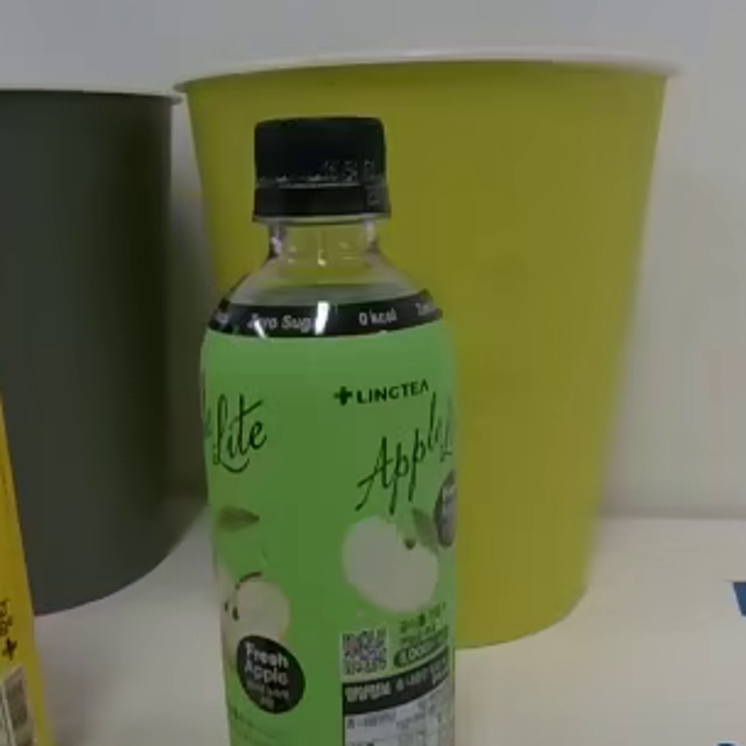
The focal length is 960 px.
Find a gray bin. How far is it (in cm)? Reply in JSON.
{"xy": [62, 228], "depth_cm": 39.2}
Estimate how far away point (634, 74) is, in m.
0.332
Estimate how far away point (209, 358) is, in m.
0.220
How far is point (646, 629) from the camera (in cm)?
42.1
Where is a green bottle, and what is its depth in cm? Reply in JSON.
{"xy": [326, 402], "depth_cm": 20.8}
